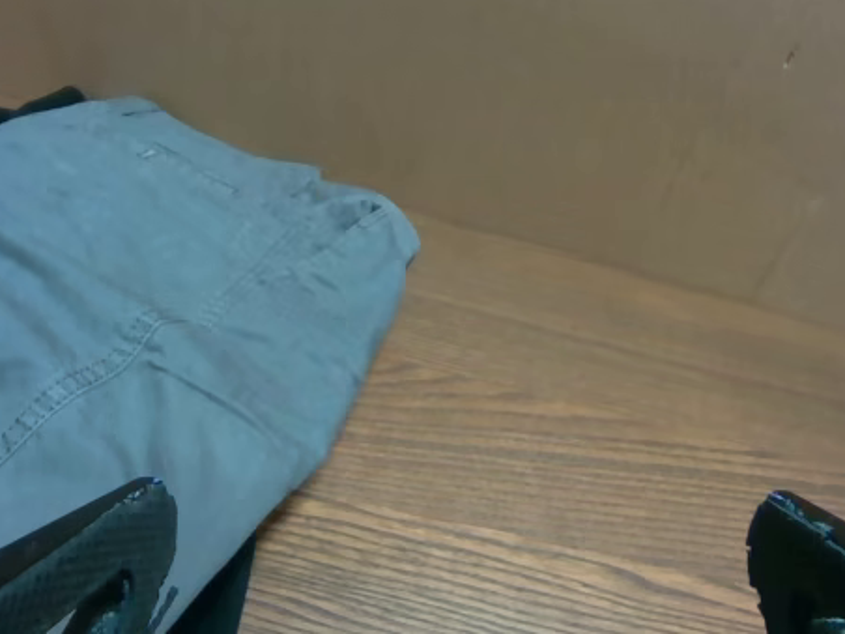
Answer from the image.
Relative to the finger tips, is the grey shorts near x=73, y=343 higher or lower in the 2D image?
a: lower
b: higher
b
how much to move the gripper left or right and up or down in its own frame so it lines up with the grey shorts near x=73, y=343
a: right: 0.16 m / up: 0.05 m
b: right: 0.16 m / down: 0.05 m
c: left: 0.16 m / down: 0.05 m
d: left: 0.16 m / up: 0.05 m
c
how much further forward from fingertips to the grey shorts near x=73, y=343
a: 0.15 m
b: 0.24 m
a
